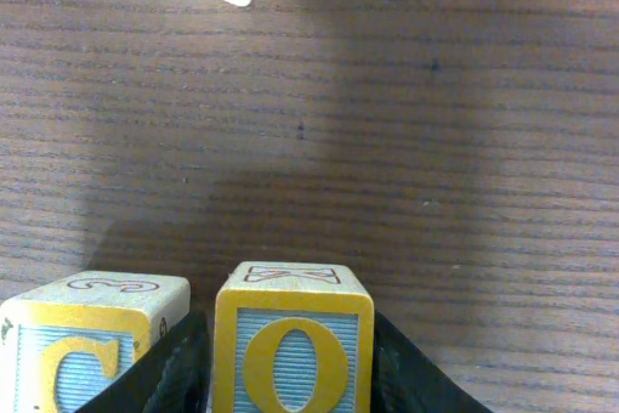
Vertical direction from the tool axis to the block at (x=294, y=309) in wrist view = up
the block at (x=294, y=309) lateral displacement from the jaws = right: 0.004 m
